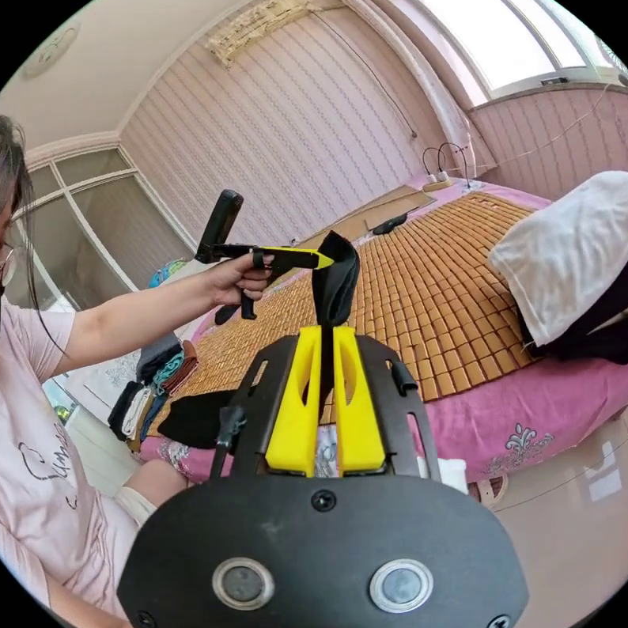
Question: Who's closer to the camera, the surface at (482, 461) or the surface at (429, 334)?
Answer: The surface at (482, 461)

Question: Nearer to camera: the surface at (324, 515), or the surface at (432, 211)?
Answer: The surface at (324, 515)

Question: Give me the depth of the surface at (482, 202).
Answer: 58.2 centimetres

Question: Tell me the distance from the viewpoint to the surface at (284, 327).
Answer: 75.6 centimetres

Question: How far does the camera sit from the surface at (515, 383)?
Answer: 19.9 centimetres

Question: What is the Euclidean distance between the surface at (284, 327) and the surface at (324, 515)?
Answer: 72.6 centimetres

